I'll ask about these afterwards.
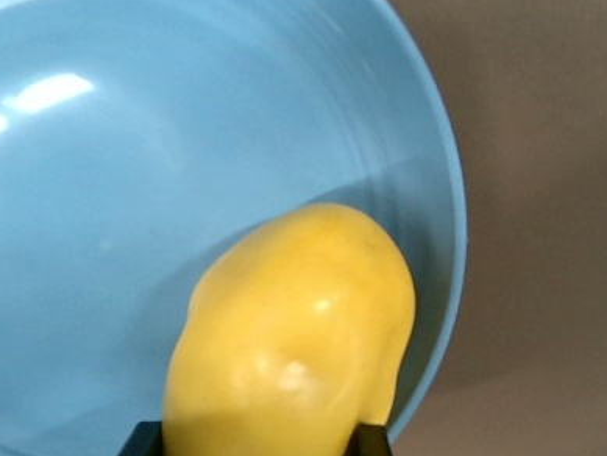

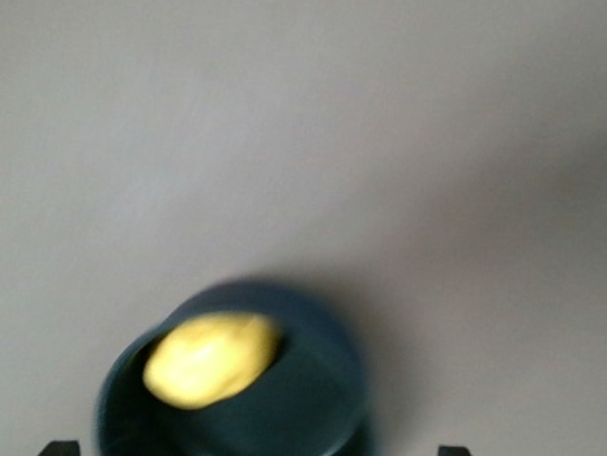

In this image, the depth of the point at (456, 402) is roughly 41.6 cm.
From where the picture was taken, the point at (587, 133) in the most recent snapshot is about 37.0 cm away.
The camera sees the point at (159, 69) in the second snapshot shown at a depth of 39.5 cm.
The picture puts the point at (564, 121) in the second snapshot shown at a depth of 37.0 cm.
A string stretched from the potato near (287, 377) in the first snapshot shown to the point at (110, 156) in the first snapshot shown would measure 8.2 cm.
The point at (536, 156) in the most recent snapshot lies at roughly 37.6 cm from the camera.
